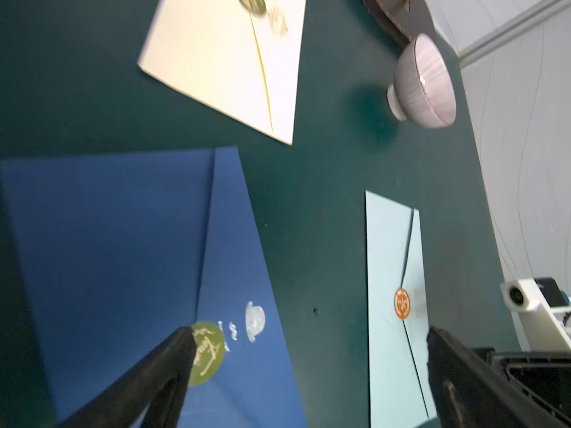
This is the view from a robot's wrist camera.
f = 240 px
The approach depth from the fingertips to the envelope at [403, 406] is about 6.5cm.
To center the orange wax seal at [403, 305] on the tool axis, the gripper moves 10.1cm right and 12.3cm down.
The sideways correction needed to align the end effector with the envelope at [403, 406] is 9.0cm right.
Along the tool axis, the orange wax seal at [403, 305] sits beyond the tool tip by 12.9cm.
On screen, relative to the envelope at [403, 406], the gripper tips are higher.
